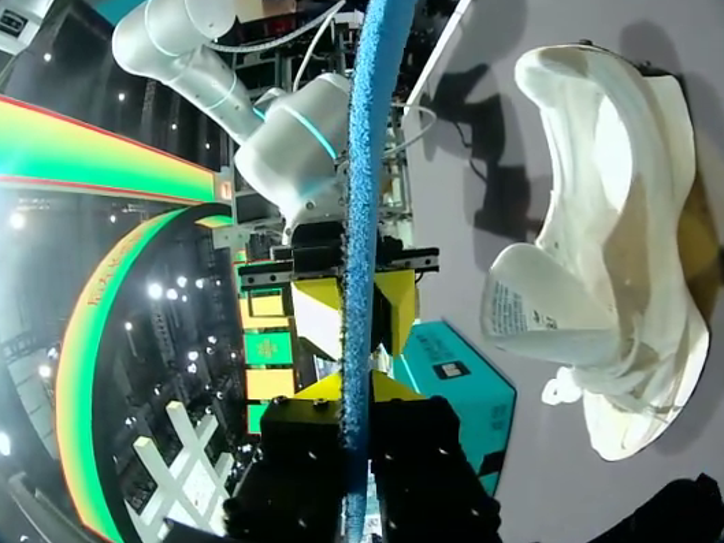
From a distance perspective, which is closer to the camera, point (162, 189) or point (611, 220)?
point (611, 220)

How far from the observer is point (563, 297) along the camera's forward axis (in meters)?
0.132

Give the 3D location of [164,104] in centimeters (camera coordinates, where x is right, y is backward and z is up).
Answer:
(-420.3, -429.8, 347.4)

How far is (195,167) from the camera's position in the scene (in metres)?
5.169

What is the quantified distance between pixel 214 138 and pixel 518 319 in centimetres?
752.5

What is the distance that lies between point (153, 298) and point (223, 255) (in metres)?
2.354

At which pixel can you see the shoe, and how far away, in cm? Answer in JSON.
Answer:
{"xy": [615, 252], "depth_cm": 8.6}

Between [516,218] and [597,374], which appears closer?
[597,374]

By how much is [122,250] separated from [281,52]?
3.766 metres

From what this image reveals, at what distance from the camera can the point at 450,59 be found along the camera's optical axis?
421mm

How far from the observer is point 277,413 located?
0.077m

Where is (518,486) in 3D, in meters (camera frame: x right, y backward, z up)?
(0.246, -0.318, -0.349)

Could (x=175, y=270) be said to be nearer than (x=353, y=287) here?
No

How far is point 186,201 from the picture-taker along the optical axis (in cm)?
498.9

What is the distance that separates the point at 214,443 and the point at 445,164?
279.43 inches

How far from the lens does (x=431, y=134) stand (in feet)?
2.030

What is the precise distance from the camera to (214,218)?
5535 mm

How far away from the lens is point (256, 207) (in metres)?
2.121
